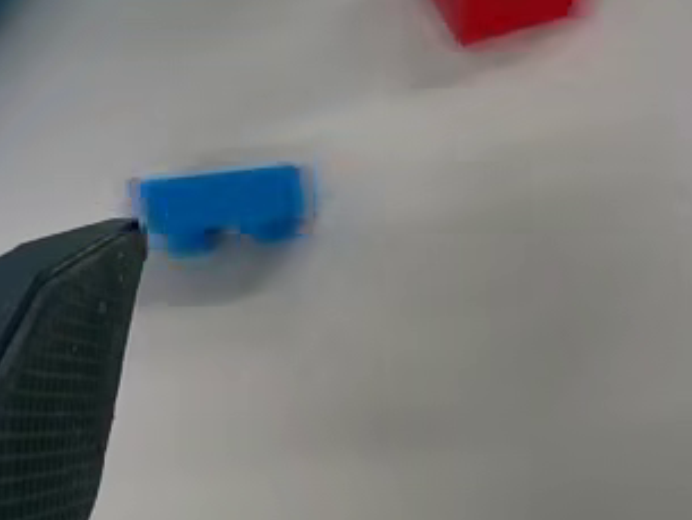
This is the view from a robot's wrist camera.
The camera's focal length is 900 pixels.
(1) In this image, is pixel (85, 257) over 1.5 inches away from the camera?
Solution: yes
(2) Can you estimate how far the small blue block at (223, 203) is from pixel (125, 198)?
Solution: about 1.3 inches
(3) How far does the small blue block at (223, 203) lie from the point of view of this shot?
Solution: about 6.7 inches
(4) Tell me the distance from the viewpoint to pixel (352, 37).
Solution: about 8.5 inches
(5) How far would I have to move to get from pixel (262, 128) to pixel (85, 257) in a straight line?
Solution: about 4.7 inches
(6) Let me know the depth of pixel (125, 198).
Solution: about 7.6 inches
(7) Find the distance between pixel (457, 166) and pixel (391, 162).
Solution: about 0.6 inches
